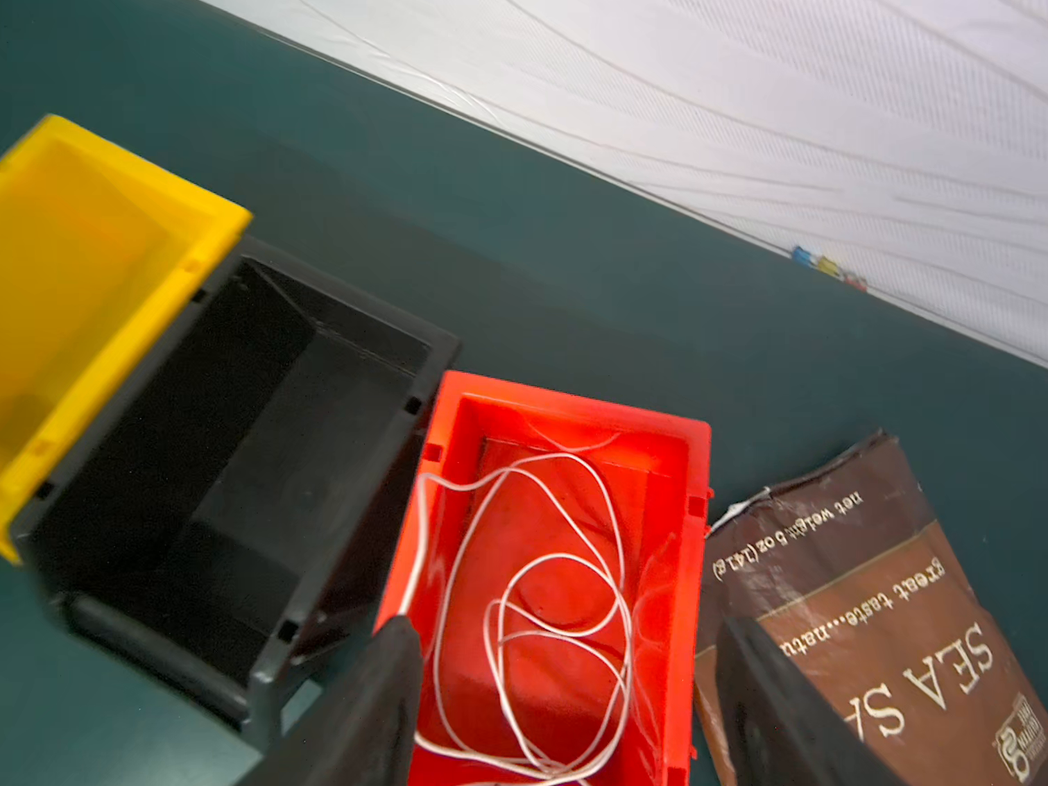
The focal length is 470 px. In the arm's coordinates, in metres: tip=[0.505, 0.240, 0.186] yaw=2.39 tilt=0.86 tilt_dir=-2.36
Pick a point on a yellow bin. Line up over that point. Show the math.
Yellow bin: pixel (34, 292)
Where the gripper would land: (548, 609)
Offset right in the picture ≈ -0.276 m
Offset up in the picture ≈ 0.140 m
Picture right, in the arm's axes = (cos(yaw), sin(yaw)) = (cos(2.39), sin(2.39)) = (-0.731, 0.683)
Picture up, in the arm's axes = (-sin(yaw), cos(yaw)) = (-0.683, -0.731)
Move = offset right * picture right + offset up * picture up = -0.276 * (-0.731, 0.683) + 0.140 * (-0.683, -0.731) = (0.106, -0.291) m
Target = tip + move = (0.505, 0.240) + (0.106, -0.291) = (0.611, -0.051) m
Distance to move = sqrt(0.106^2 + (-0.291)^2) = 0.310 m
Lined up before the move (within 0.02 m)? 0.310 >= 0.02, so no
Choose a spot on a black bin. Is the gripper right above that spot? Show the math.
Black bin: pixel (205, 535)
Where the gripper would land: (548, 609)
Offset right in the picture ≈ -0.187 m
Offset up in the picture ≈ 0.032 m
Picture right, in the arm's axes = (cos(yaw), sin(yaw)) = (cos(2.39), sin(2.39)) = (-0.731, 0.683)
Picture up, in the arm's axes = (-sin(yaw), cos(yaw)) = (-0.683, -0.731)
Move = offset right * picture right + offset up * picture up = -0.187 * (-0.731, 0.683) + 0.032 * (-0.683, -0.731) = (0.115, -0.151) m
Target = tip + move = (0.505, 0.240) + (0.115, -0.151) = (0.620, 0.089) m
Distance to move = sqrt(0.115^2 + (-0.151)^2) = 0.190 m
Lined up (within 0.02 m)? 0.190 >= 0.02, so no
